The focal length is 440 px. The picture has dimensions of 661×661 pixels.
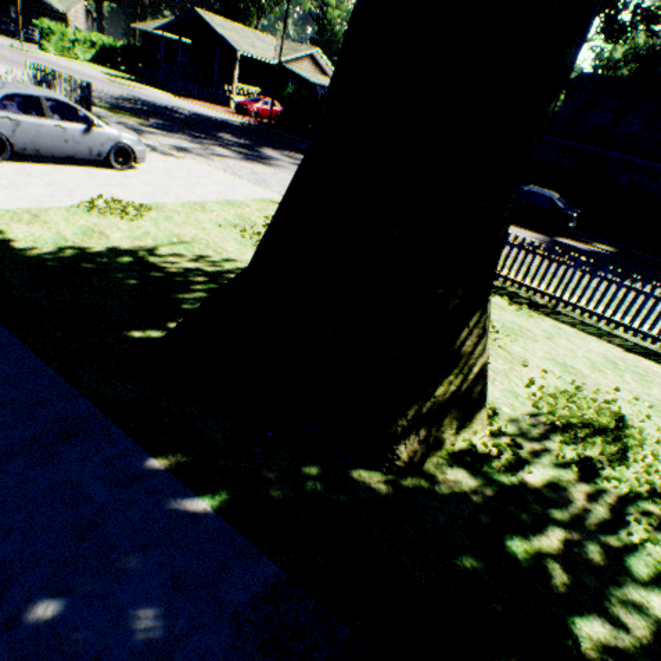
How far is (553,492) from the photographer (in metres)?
4.89

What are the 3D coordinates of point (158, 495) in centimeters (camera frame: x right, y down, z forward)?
(-144, 139, 360)

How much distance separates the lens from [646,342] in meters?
10.2

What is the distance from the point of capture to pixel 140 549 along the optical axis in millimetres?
3154

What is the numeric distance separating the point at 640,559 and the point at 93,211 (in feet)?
34.4

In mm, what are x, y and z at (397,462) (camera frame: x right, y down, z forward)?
(681, 1362, 4487)

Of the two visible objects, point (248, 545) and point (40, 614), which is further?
point (248, 545)

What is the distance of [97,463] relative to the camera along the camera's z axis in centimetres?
373

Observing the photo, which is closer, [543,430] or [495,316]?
[543,430]

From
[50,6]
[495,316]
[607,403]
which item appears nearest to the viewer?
[607,403]

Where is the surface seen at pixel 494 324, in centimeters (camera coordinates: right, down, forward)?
(329, -8, 905)

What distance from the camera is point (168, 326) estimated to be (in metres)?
5.99

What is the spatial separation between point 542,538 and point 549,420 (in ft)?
7.57

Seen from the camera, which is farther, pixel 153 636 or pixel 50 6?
pixel 50 6

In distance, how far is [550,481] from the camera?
5054 mm

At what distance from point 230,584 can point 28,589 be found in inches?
51.1

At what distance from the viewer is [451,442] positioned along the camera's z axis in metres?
5.14

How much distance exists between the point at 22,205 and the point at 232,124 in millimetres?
24616

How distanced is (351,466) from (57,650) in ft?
9.02

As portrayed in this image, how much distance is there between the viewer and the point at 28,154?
10869 millimetres

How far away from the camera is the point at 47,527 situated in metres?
3.13

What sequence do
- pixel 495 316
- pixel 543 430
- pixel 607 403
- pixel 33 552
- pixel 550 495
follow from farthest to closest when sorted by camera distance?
pixel 495 316 → pixel 607 403 → pixel 543 430 → pixel 550 495 → pixel 33 552

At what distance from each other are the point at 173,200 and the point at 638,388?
10.9 m
